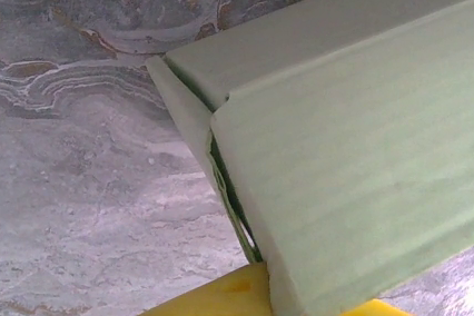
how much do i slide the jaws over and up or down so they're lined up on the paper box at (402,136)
0.022 meters to the right; 0.038 meters up

